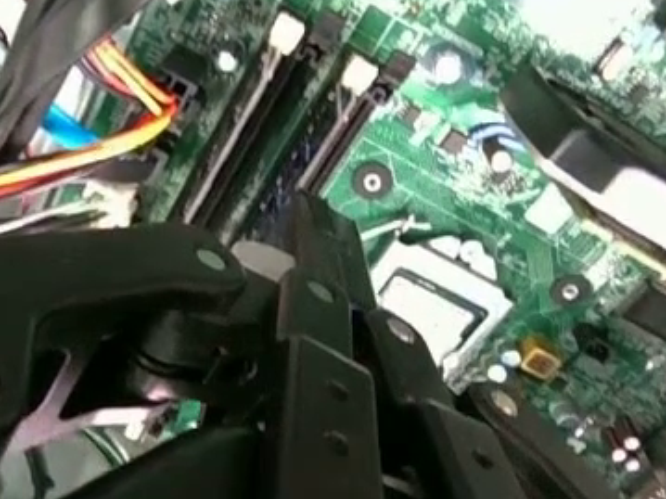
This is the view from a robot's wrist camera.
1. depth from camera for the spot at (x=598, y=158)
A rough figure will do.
I'd say 6 inches.
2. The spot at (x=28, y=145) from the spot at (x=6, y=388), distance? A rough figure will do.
5 inches
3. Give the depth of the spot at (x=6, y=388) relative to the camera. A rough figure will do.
About 3 inches from the camera.
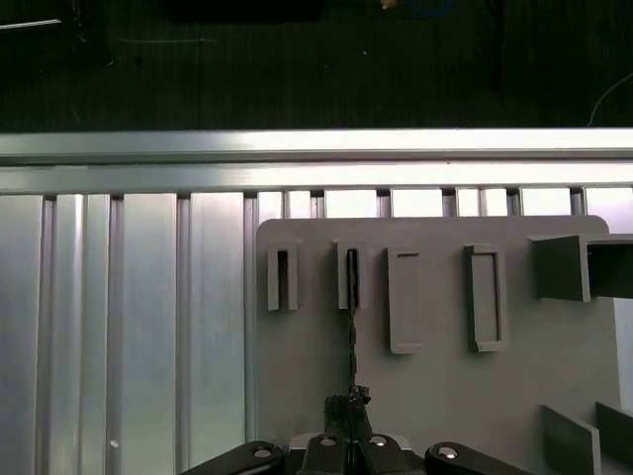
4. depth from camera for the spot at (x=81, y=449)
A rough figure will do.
I'd say 9 inches.
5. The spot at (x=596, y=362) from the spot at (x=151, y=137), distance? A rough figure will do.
11 inches
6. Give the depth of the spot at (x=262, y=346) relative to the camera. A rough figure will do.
About 9 inches from the camera.
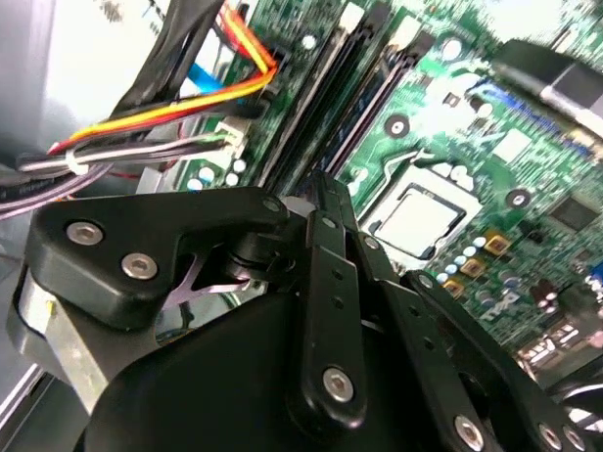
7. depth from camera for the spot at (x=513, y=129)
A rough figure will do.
I'd say 7 inches.
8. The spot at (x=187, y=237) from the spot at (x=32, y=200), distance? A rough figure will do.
4 inches
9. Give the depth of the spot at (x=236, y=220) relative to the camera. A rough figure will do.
About 4 inches from the camera.
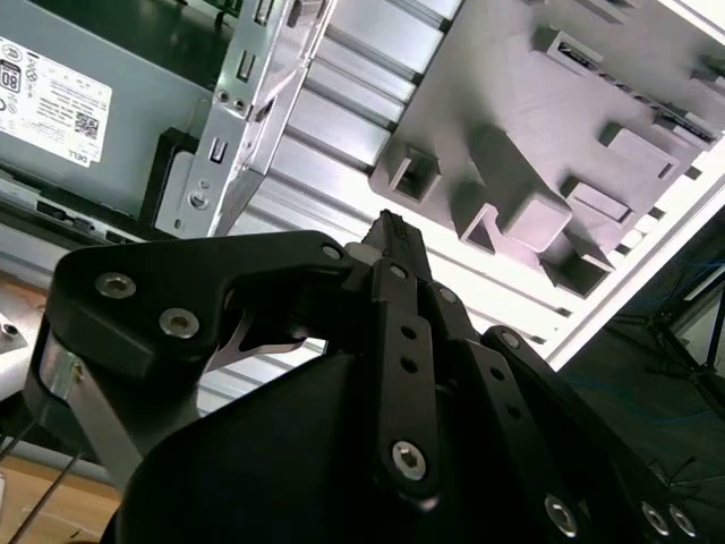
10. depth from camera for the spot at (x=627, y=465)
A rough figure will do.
I'd say 4 inches.
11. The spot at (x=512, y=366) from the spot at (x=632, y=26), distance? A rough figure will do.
12 inches
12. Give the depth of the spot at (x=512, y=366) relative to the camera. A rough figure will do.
About 4 inches from the camera.
